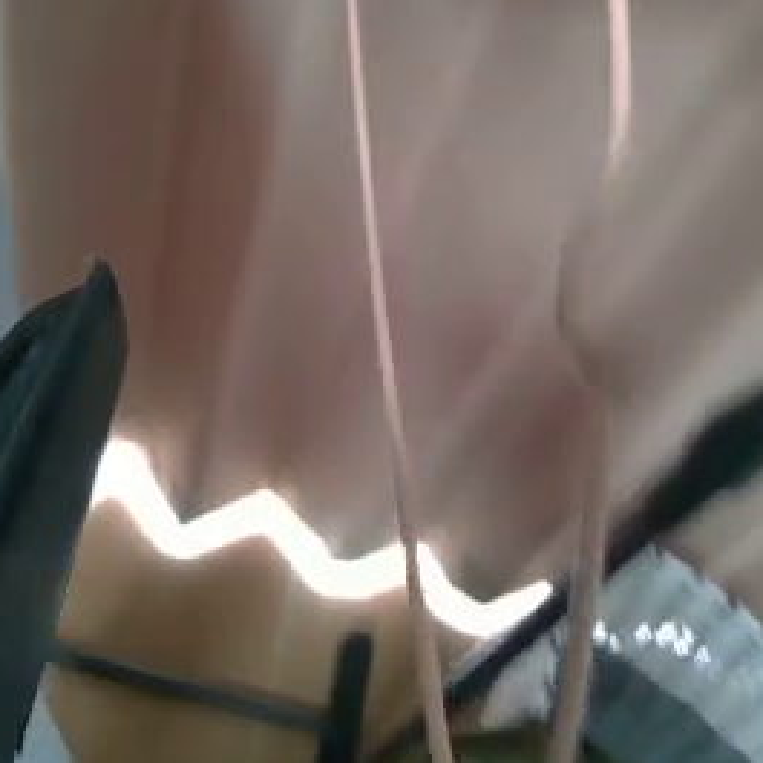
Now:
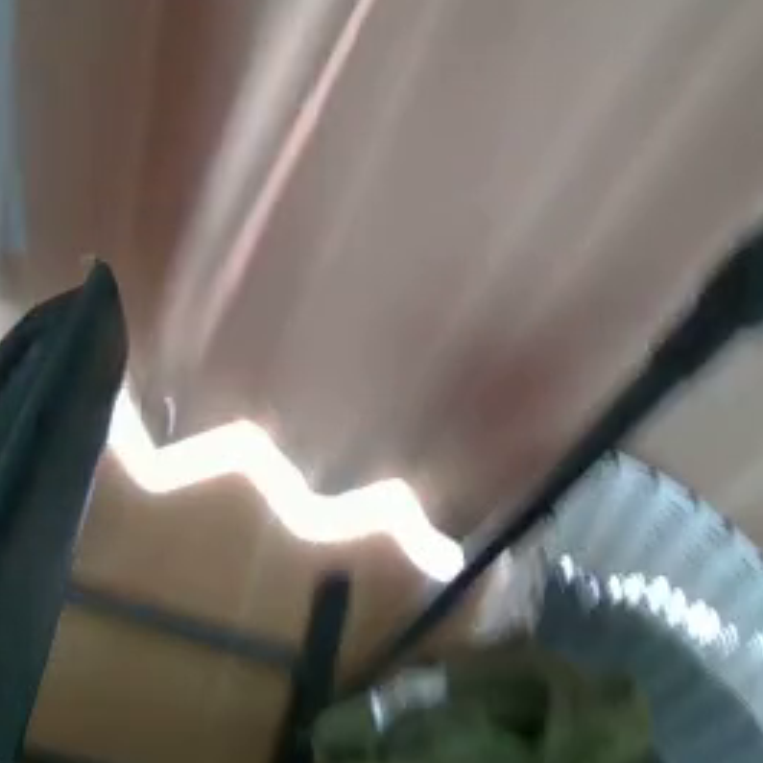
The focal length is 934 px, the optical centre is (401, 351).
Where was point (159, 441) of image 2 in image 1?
[183, 518]
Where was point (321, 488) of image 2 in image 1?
[341, 553]
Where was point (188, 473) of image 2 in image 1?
[211, 540]
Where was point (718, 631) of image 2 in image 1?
[727, 696]
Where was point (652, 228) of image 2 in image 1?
[653, 308]
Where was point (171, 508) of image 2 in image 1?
[194, 575]
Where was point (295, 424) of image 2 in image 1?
[314, 491]
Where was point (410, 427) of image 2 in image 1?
[431, 489]
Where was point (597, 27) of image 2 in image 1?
[592, 135]
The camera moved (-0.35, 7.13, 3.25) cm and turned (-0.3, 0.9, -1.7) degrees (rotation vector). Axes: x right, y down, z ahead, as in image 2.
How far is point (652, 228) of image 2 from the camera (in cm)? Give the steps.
Same point in image 1: (653, 308)
Lens distortion: small
Without the rotation = (653, 308) rotated by (0.3, -0.9, 1.7) degrees = (639, 311)
Disparity in y = 311 - 228 = 83 px
Pixels from centre = 311 - 351 = -40 px
Depth = (focal length * move down - pixels from centre * move ahead) / disparity = (934 * 7.13 - (-40) * 3.25) / 83 = (6659.42 - (-130)) / 83 = 6789.42 / 83 = 81.8 cm
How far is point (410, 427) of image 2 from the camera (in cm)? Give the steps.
Same point in image 1: (431, 489)
Lens distortion: small
Without the rotation = (431, 489) rotated by (0.3, -0.9, 1.7) degrees = (412, 485)
Disparity in y = 485 - 427 = 58 px
Pixels from centre = 485 - 351 = 134 px
Depth = (focal length * move down - pixels from centre * move ahead) / disparity = (934 * 7.13 - 134 * 3.25) / 58 = (6659.42 - 435.5) / 58 = 6223.92 / 58 = 107.3 cm
